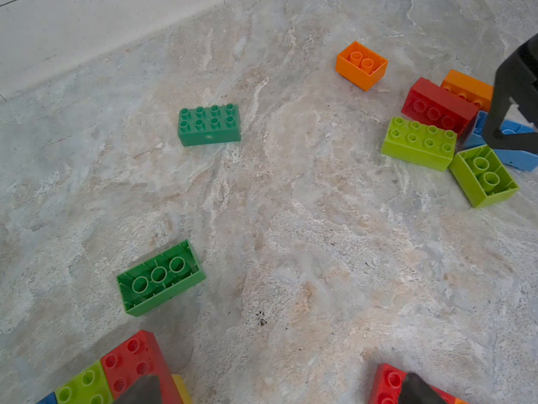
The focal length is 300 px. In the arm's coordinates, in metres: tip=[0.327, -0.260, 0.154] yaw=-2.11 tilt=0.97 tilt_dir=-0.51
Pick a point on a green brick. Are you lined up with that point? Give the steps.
Green brick: pixel (420, 144)
Going straight down, the gripper lands at: (289, 386)
Gap right in the picture ~ 0.127 m
Gap up in the picture ~ 0.187 m
Picture right, in the arm's axes = (cos(yaw), sin(yaw)) = (cos(-2.11), sin(-2.11)) = (-0.513, -0.858)
Picture up, in the arm's axes = (-sin(yaw), cos(yaw)) = (0.858, -0.513)
Move = gap right * picture right + gap up * picture up = 0.127 * (-0.513, -0.858) + 0.187 * (0.858, -0.513) = (0.095, -0.205) m
New position = tip + move = (0.327, -0.260) + (0.095, -0.205) = (0.422, -0.465) m
Distance to move = sqrt(0.095**2 + (-0.205)**2) = 0.226 m
Lined up (within 0.02 m)? 0.226 >= 0.02, so no
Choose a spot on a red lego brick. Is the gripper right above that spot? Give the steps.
Red lego brick: pixel (435, 107)
Going straight down, the gripper lands at: (289, 386)
Gap right in the picture ~ 0.146 m
Gap up in the picture ~ 0.221 m
Picture right, in the arm's axes = (cos(yaw), sin(yaw)) = (cos(-2.11), sin(-2.11)) = (-0.513, -0.858)
Picture up, in the arm's axes = (-sin(yaw), cos(yaw)) = (0.858, -0.513)
Move = gap right * picture right + gap up * picture up = 0.146 * (-0.513, -0.858) + 0.221 * (0.858, -0.513) = (0.115, -0.239) m
New position = tip + move = (0.327, -0.260) + (0.115, -0.239) = (0.442, -0.499) m
Distance to move = sqrt(0.115**2 + (-0.239)**2) = 0.265 m
Lined up (within 0.02 m)? 0.265 >= 0.02, so no
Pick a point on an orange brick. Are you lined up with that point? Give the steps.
Orange brick: pixel (360, 66)
Going straight down, the gripper lands at: (289, 386)
Gap right in the picture ~ 0.086 m
Gap up in the picture ~ 0.293 m
Picture right, in the arm's axes = (cos(yaw), sin(yaw)) = (cos(-2.11), sin(-2.11)) = (-0.513, -0.858)
Picture up, in the arm's axes = (-sin(yaw), cos(yaw)) = (0.858, -0.513)
Move = gap right * picture right + gap up * picture up = 0.086 * (-0.513, -0.858) + 0.293 * (0.858, -0.513) = (0.207, -0.224) m
New position = tip + move = (0.327, -0.260) + (0.207, -0.224) = (0.534, -0.484) m
Distance to move = sqrt(0.207**2 + (-0.224)**2) = 0.305 m
Lined up (within 0.02 m)? 0.305 >= 0.02, so no
